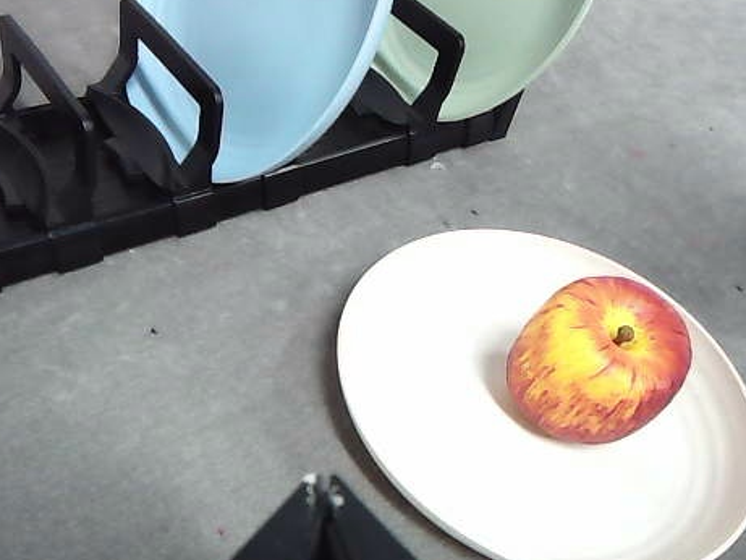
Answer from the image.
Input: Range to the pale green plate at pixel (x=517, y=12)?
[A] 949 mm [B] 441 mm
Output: B
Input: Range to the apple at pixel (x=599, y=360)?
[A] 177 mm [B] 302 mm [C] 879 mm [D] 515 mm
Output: B
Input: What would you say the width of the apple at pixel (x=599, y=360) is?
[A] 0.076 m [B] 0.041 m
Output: A
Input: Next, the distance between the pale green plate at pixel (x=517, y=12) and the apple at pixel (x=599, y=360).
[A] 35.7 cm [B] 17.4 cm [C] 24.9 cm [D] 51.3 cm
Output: C
